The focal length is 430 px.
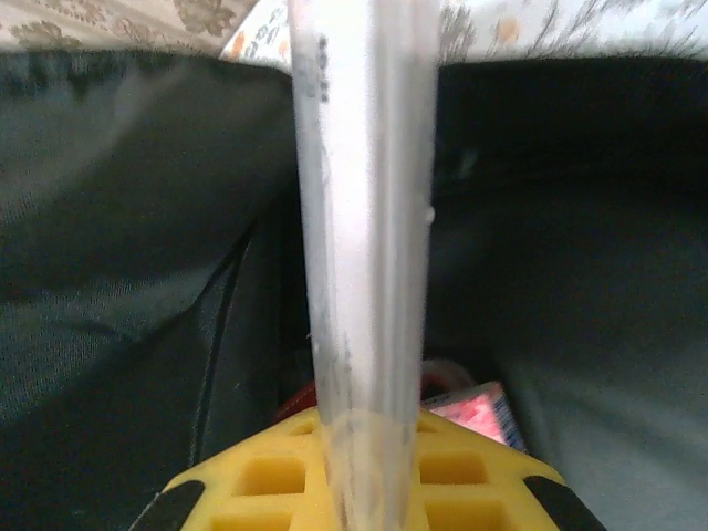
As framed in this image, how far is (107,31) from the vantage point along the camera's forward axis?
0.520 meters

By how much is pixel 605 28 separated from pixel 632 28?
0.040 ft

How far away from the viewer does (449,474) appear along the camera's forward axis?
0.072 meters

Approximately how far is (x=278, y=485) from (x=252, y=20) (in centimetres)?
51.6

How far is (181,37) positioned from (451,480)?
0.623 meters

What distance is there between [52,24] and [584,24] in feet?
1.886

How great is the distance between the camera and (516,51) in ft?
0.795

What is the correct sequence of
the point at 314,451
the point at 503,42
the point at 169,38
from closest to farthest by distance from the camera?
1. the point at 314,451
2. the point at 503,42
3. the point at 169,38

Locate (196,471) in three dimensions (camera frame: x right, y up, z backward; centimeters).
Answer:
(-2.5, -3.2, -6.5)

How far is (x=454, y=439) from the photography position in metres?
0.074

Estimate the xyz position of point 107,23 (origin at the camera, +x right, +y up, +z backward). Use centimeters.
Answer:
(-29.8, 28.9, -51.0)

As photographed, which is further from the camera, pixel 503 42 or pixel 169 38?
pixel 169 38

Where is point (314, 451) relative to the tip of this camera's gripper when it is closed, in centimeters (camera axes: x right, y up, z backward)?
(-0.8, 0.5, 2.2)

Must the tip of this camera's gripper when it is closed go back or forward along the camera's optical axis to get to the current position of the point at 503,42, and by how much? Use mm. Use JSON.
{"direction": "forward", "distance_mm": 156}

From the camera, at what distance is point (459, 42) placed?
0.892ft

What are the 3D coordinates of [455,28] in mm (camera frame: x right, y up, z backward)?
(63, 152, -275)

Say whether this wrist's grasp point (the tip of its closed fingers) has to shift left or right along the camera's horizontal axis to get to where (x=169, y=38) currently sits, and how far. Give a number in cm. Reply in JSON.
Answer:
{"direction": "left", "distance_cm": 24.0}

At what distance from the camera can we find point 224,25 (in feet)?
1.760

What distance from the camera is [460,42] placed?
27.1 centimetres

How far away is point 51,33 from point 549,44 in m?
0.571

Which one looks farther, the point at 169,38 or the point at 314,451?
the point at 169,38

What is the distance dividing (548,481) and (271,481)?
43 mm

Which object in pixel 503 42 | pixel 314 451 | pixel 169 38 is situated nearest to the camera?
pixel 314 451

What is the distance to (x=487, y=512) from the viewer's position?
0.193 feet

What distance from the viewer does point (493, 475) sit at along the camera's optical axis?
6.3cm
